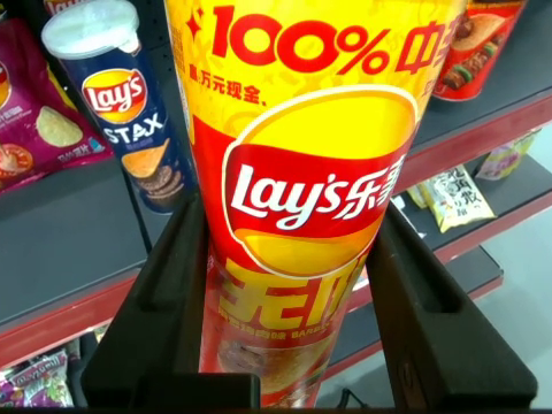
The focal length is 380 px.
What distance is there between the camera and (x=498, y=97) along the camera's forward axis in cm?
46.6

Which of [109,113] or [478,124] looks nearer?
[109,113]

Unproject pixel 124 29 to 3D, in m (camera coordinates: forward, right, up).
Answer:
(0.259, -0.106, 0.126)

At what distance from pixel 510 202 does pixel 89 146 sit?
86.4cm

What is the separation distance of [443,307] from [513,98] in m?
0.48

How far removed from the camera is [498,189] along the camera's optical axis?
34.64 inches

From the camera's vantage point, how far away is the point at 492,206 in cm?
85.6

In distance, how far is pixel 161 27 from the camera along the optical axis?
48.8 centimetres

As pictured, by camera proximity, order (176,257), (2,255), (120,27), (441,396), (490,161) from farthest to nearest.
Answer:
(490,161) → (2,255) → (120,27) → (176,257) → (441,396)

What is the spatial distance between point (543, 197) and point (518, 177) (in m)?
0.07

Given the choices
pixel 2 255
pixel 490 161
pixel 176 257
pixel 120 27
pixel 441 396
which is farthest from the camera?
pixel 490 161

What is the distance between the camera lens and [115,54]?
0.860ft

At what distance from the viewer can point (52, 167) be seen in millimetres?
431

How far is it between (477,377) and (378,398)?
116.4cm

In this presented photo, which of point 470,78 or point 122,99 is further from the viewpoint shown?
point 470,78

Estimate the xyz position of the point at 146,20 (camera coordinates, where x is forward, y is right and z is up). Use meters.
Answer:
(0.472, -0.165, 0.240)

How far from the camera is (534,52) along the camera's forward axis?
0.52 meters

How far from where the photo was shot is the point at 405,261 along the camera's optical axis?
0.301ft

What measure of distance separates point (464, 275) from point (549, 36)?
0.79 meters

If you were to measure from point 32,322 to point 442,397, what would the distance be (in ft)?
1.25

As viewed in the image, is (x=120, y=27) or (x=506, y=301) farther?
(x=506, y=301)

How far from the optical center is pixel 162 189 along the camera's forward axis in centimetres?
37.0

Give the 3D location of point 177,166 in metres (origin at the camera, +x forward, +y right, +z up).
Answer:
(0.368, -0.096, 0.041)
